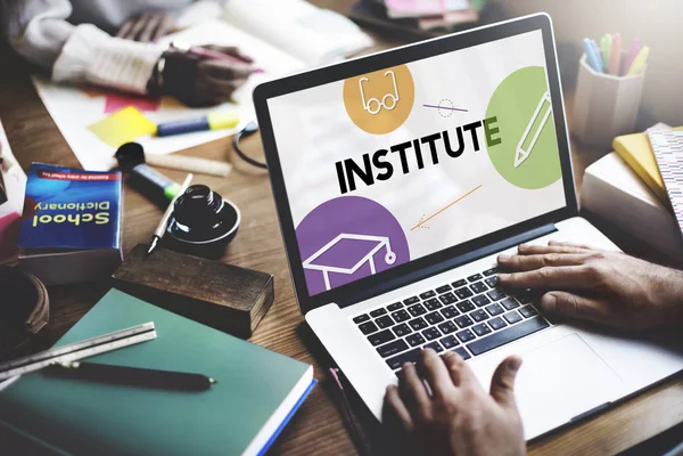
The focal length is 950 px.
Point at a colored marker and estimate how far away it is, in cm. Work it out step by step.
Location: (198, 123)
Edges: (157, 130), (238, 117)
Size in the image = √((238 - 157)² + (130 - 117)²) = 82 px
True size ≈ 11.1 cm
Depth = focal length · true size / size in the image = 950 · 11.1 / 82 = 128.6 cm
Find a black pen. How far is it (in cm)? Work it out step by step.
Location: (132, 376)
Edges: (48, 369), (216, 382)
Size in the image = √((216 - 48)² + (382 - 369)²) = 169 px
True size ≈ 16.1 cm
Depth = focal length · true size / size in the image = 950 · 16.1 / 169 = 90.5 cm
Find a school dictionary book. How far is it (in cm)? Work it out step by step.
Location: (71, 225)
Edges: (65, 283), (75, 169)
Size in the image = √((75 - 65)² + (283 - 169)²) = 114 px
True size ≈ 12.6 cm
Depth = focal length · true size / size in the image = 950 · 12.6 / 114 = 105.0 cm
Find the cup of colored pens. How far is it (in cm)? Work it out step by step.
Location: (608, 89)
Edges: (594, 146), (620, 35)
Size in the image = √((620 - 594)² + (146 - 35)²) = 114 px
True size ≈ 14.5 cm
Depth = focal length · true size / size in the image = 950 · 14.5 / 114 = 120.8 cm
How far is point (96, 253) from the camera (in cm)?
103.0
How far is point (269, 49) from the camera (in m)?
1.472
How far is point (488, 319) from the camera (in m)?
0.983
